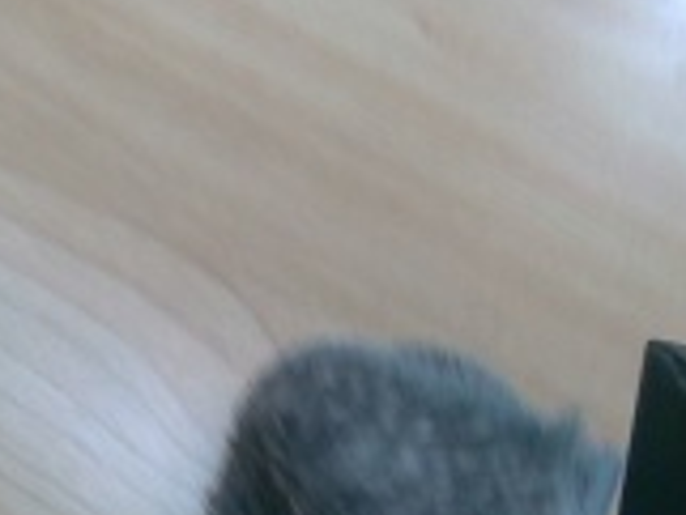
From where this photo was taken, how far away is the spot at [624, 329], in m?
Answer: 0.220 m
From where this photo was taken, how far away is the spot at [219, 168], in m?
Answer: 0.224 m
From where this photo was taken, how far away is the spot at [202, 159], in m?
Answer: 0.224 m
